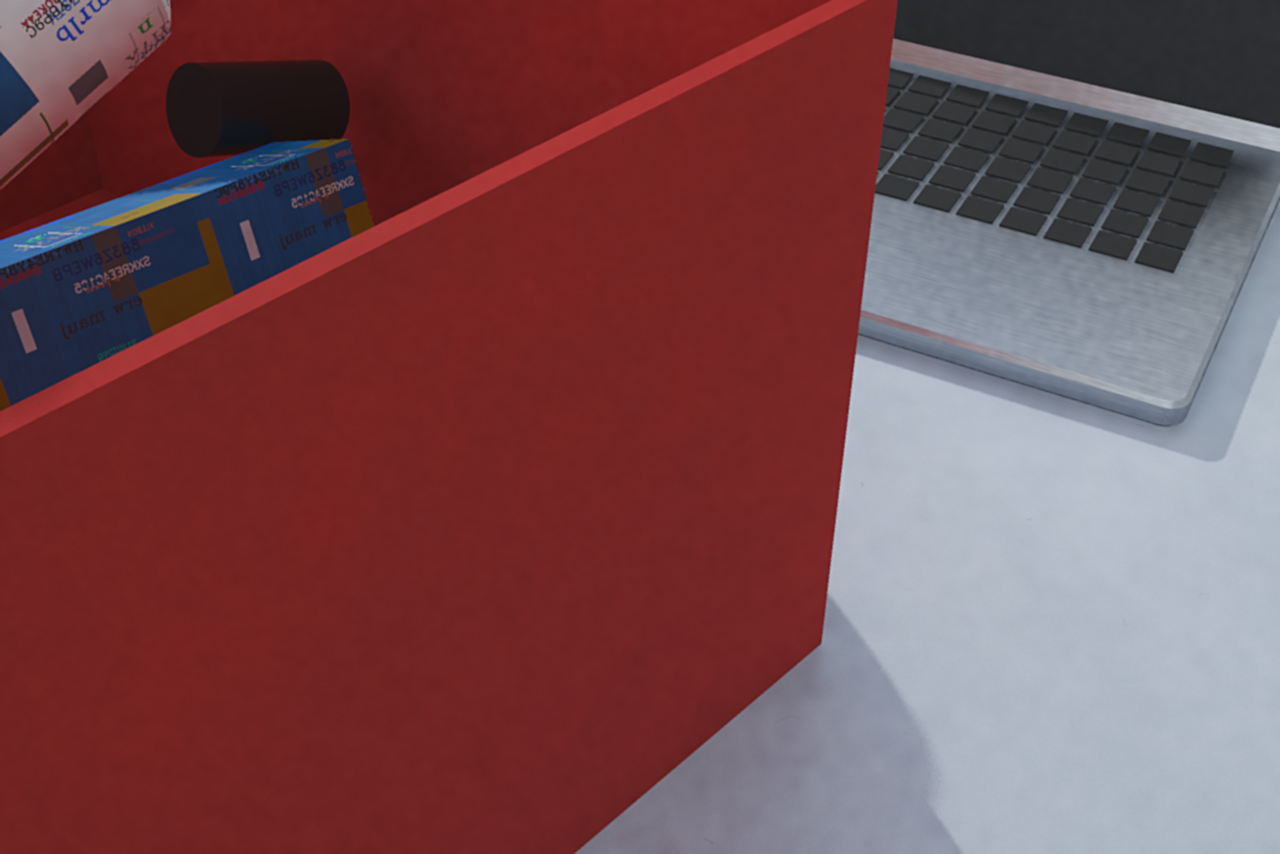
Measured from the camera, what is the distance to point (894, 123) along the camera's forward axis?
2.483ft

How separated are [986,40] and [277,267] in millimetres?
445

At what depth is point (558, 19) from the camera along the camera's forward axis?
463 millimetres

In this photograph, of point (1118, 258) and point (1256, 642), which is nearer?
point (1256, 642)

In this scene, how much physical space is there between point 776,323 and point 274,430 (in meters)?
0.154

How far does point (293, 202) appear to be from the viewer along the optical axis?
18.30 inches

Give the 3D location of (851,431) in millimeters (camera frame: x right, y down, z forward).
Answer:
(77, 2, 604)

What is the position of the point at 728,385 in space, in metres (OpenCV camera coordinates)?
(0.022, -0.010, 0.406)

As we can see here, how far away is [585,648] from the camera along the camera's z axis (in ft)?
1.352

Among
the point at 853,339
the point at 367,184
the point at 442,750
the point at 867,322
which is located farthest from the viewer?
the point at 867,322

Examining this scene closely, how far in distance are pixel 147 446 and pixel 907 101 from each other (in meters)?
0.562

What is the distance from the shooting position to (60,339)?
0.419 metres

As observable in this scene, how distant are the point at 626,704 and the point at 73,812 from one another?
0.173 meters

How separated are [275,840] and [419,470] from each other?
0.288ft

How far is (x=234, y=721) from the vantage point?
32.3 cm

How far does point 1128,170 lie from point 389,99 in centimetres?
35.2

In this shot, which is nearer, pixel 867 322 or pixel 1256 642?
pixel 1256 642

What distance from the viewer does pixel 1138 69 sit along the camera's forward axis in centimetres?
76.4

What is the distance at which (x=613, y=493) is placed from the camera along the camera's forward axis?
389 mm

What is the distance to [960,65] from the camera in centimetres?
79.6

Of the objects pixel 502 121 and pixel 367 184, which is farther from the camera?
pixel 367 184

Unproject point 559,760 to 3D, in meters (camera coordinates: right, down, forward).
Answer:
(-0.021, 0.086, 0.428)

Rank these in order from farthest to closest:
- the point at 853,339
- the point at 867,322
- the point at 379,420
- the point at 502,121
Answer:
the point at 867,322 > the point at 502,121 > the point at 853,339 > the point at 379,420
